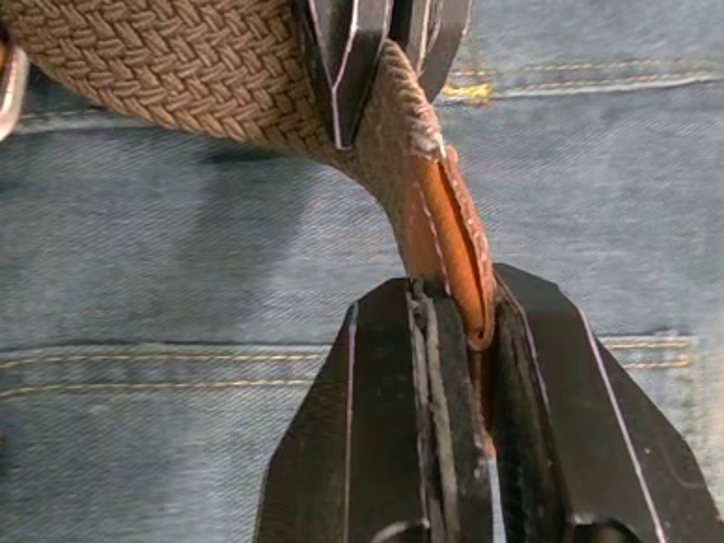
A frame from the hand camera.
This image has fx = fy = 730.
- What is the depth value of the spot at <27, 275>? Tell me briefly.
- About 0.167m from the camera.
- How far off is the spot at <620, 21> from whoever took this picture? Tell me briefly.
- That's 0.243m.
- From where this photo was taken, how far away is the spot at <560, 250>? Tell me briefly.
- 0.220m from the camera.
- Looking at this photo, what's the depth of the spot at <131, 221>? Tell me briefly.
- It's roughly 0.174m from the lens.
- Give me the depth of the spot at <49, 385>. Tell me briefly.
- Depth: 0.165m.
